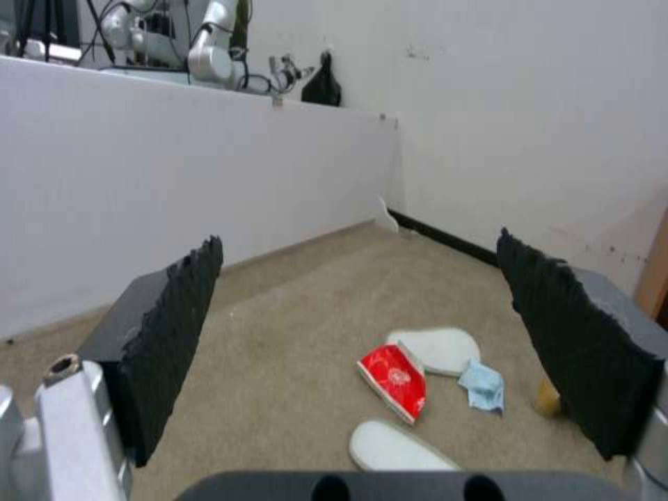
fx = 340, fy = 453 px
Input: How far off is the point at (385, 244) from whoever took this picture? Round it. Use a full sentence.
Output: Seen from the camera, the point at (385, 244) lies at a depth of 153cm.
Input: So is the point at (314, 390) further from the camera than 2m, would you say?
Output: no
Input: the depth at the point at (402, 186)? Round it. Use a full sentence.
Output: The camera sees the point at (402, 186) at a depth of 177cm.
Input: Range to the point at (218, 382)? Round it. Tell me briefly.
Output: The camera is separated from the point at (218, 382) by 70cm.
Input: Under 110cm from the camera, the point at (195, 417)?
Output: yes
